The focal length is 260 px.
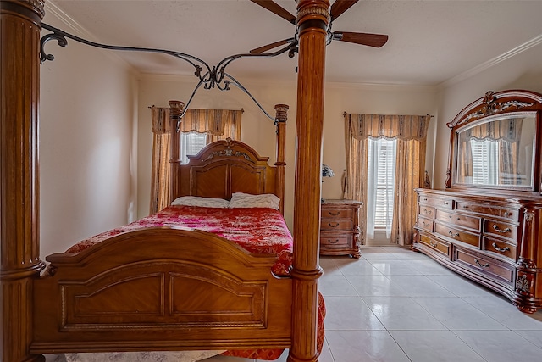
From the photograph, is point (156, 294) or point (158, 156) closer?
point (156, 294)

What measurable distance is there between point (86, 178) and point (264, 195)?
6.97 feet

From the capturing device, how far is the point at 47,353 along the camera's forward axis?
125 centimetres

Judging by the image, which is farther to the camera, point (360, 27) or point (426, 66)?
point (426, 66)

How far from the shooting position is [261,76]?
416cm

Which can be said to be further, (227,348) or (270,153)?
(270,153)

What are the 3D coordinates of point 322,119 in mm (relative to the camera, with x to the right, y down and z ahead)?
(244, -290, 1250)

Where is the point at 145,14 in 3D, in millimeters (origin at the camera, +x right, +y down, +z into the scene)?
(-1239, -1636, 2588)

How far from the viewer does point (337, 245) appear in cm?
400

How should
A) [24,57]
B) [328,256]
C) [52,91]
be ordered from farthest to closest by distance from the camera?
[328,256] → [52,91] → [24,57]

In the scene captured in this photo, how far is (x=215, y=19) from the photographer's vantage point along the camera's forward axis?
2.64m

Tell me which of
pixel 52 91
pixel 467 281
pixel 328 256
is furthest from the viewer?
pixel 328 256

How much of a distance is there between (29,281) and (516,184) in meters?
4.37

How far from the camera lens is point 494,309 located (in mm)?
2506

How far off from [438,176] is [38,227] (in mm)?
5128

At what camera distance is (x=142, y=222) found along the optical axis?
230 centimetres

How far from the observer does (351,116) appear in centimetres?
439

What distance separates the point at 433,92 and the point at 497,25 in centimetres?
199

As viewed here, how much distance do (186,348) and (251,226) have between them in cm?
106

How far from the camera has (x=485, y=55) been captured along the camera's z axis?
10.9ft

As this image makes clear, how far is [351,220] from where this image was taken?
4031mm

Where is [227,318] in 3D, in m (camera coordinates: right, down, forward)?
(-0.22, 0.71, 1.35)

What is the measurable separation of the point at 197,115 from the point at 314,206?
11.3 ft
